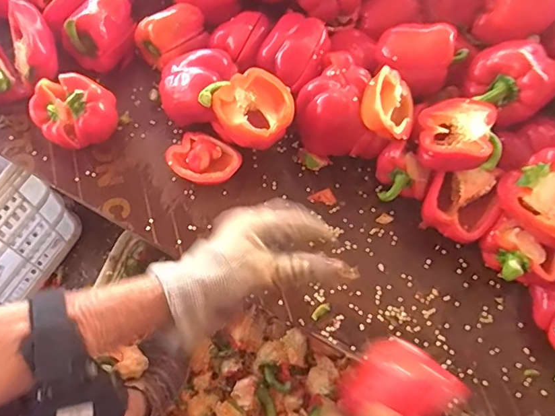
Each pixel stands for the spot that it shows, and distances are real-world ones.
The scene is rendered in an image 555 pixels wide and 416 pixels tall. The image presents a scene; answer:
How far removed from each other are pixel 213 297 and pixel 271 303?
178 millimetres

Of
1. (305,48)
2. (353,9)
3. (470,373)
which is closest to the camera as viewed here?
(470,373)

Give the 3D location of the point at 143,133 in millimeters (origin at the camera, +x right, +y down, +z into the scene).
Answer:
(-171, -95, 563)

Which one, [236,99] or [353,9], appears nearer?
[236,99]

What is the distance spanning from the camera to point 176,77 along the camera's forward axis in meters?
0.530

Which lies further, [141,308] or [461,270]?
[461,270]

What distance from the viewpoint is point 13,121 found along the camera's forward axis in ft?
1.761

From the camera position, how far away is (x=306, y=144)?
56.2cm

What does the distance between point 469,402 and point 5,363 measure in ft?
1.449

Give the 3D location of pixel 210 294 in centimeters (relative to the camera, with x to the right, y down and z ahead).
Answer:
(-5.0, 6.4, 33.1)

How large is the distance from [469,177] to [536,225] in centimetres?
8.4

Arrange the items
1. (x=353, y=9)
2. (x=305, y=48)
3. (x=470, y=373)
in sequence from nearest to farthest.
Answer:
1. (x=470, y=373)
2. (x=305, y=48)
3. (x=353, y=9)

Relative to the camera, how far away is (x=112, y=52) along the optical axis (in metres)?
0.557

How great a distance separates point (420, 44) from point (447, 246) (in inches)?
9.40

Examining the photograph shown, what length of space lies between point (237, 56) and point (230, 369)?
409mm

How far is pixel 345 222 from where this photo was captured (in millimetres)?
550

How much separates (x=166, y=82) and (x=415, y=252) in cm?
36.0

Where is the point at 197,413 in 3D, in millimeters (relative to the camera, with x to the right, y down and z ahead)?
(-106, 269, 584)

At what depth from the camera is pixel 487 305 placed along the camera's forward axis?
529 mm

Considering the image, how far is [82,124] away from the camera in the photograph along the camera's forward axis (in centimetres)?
49.5

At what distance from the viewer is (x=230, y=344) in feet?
2.045

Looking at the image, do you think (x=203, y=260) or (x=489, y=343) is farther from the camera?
(x=489, y=343)

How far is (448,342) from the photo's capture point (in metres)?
0.507
